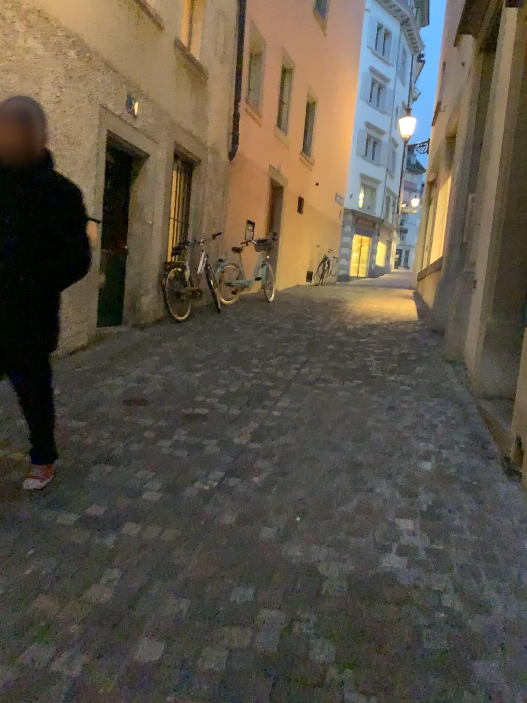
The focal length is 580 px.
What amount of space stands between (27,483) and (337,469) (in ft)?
4.90

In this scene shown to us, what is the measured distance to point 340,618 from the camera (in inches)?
73.1

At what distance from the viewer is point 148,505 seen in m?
2.58

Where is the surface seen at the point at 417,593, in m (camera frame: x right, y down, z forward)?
(0.53, 0.85, 1.99)

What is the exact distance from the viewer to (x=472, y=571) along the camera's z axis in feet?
6.98

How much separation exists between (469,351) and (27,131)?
3521 millimetres

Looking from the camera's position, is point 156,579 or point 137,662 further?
point 156,579

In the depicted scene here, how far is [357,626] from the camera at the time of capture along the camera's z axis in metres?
1.82

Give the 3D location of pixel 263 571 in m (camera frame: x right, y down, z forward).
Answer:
(0.00, 0.82, 2.11)

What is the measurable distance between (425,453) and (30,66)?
3.81 m

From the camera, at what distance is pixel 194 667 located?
1.64m

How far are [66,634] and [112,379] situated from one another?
9.30ft

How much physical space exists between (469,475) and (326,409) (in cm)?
123

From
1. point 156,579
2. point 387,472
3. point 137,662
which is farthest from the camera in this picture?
point 387,472

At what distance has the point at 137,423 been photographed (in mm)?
3566

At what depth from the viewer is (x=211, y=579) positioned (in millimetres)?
2059

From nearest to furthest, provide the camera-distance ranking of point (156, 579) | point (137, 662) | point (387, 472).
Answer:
point (137, 662), point (156, 579), point (387, 472)

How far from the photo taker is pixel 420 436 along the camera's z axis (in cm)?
353

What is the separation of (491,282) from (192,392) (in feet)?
7.57

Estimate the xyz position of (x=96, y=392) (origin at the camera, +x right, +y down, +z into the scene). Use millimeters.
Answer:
(-1171, 344, 4113)

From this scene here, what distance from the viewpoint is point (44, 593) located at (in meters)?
1.94
